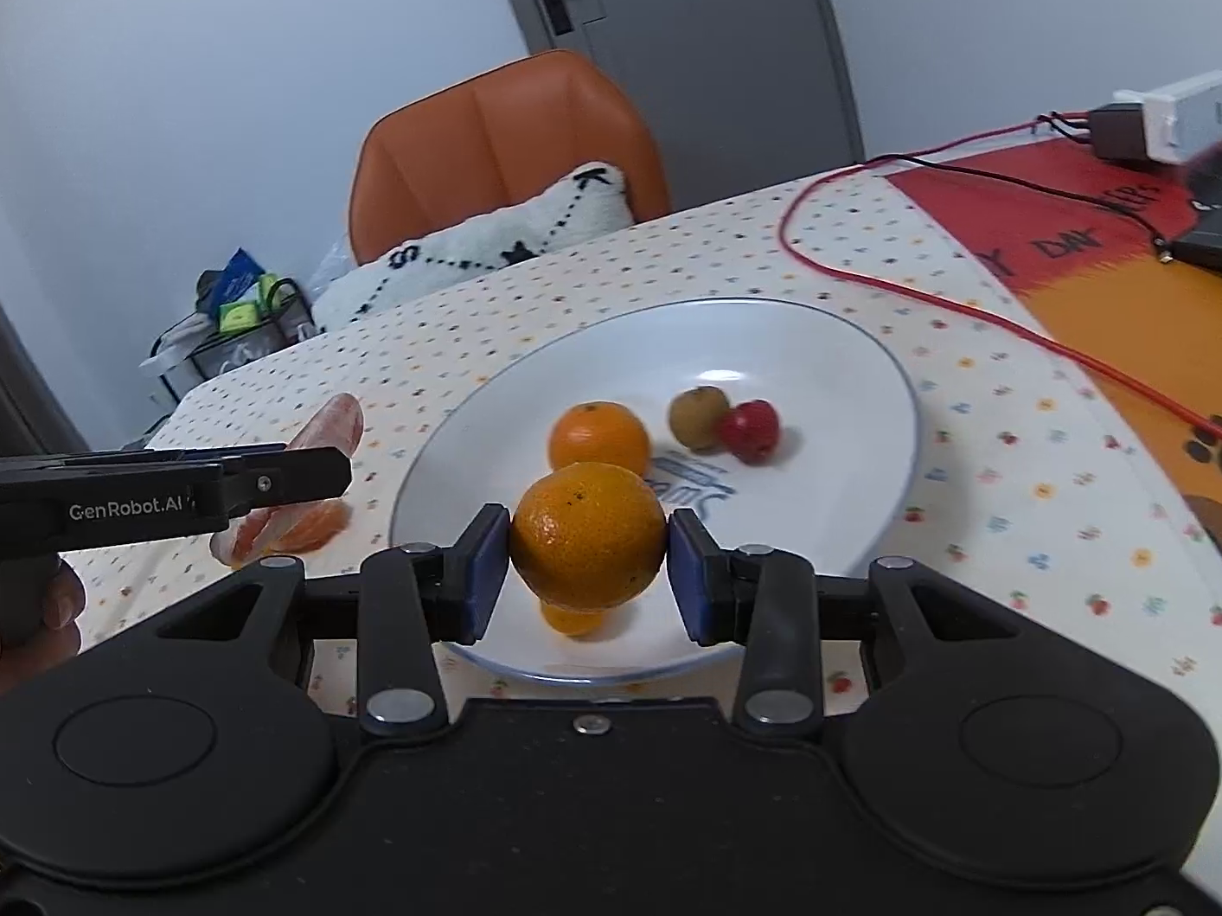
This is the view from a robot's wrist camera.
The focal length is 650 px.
The width of the small red fruit seen at column 748, row 429 is 25 millimeters.
From the look of it, the small red fruit seen at column 748, row 429 is 252 millimeters from the camera.
Of the two, the white plate and the brown fruit seen at column 695, row 413, the farther is the brown fruit.
